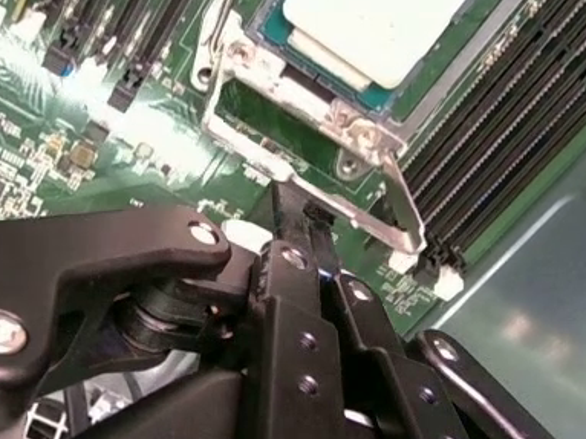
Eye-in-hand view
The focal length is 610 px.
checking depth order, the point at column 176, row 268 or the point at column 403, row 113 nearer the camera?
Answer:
the point at column 176, row 268
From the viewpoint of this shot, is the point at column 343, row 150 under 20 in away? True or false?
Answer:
true
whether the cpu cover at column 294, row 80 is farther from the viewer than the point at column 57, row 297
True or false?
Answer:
true
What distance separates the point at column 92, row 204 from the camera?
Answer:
8.2 in
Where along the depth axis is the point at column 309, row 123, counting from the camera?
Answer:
7.7 in
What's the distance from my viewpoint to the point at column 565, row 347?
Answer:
7.0 in
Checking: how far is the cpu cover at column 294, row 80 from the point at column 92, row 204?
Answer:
3.2 in
